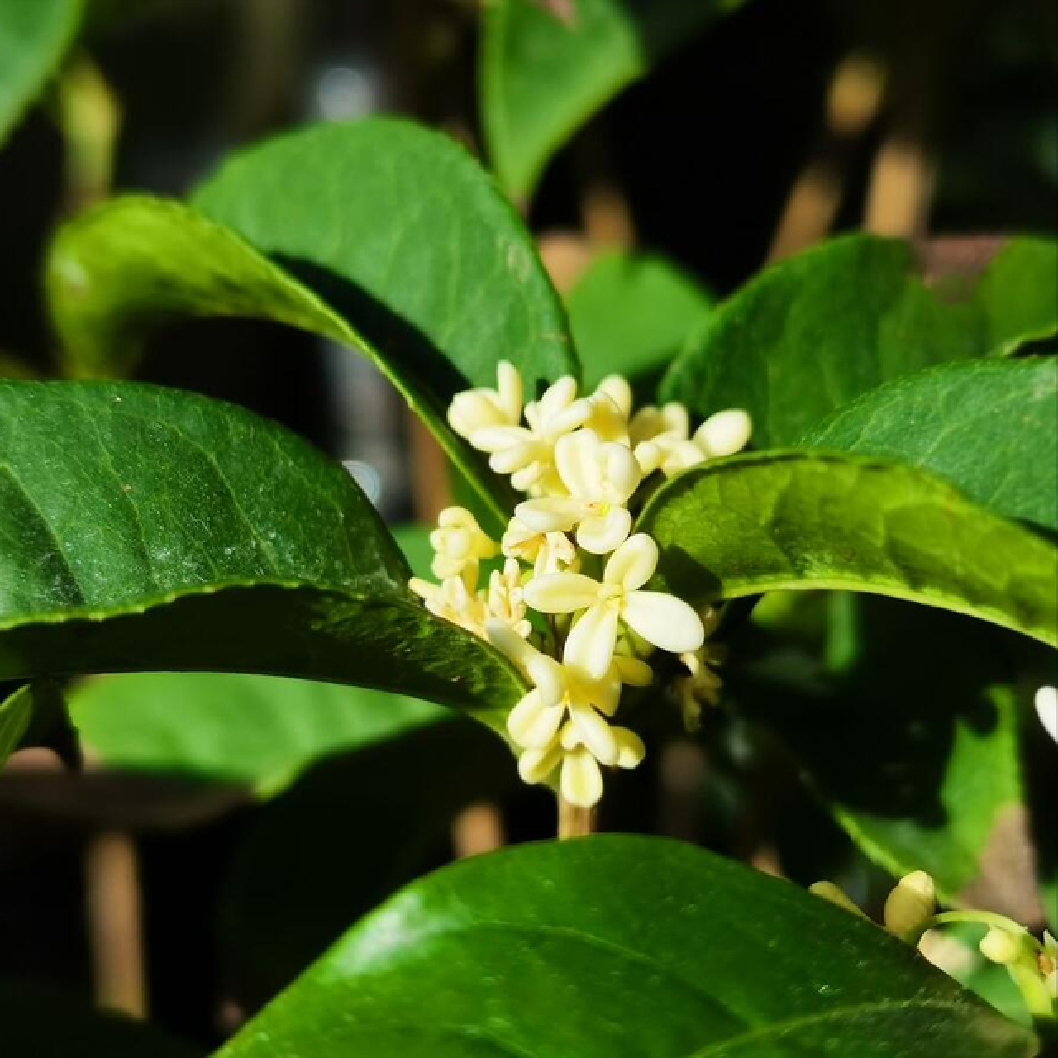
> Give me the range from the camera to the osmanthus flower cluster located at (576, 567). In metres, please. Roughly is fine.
That's 0.13 m.
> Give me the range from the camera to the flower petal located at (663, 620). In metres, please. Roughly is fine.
That's 0.12 m.
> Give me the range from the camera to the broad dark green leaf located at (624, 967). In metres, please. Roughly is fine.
That's 0.12 m.
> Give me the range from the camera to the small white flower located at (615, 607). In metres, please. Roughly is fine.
That's 0.13 m.
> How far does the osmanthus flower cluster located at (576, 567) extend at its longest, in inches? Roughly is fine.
1 in, roughly.
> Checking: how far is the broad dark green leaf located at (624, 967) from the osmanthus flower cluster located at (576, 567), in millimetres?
Estimated: 24 mm.
